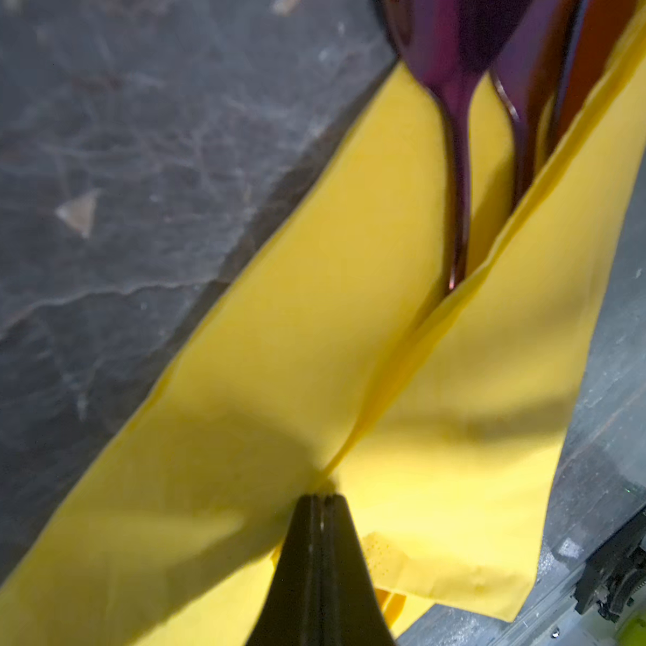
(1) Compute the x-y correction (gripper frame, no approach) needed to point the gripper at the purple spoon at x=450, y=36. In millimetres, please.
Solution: right: 24, then up: 100
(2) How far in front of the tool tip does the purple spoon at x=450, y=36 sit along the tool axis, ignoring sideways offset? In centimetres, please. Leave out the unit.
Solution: 1.4
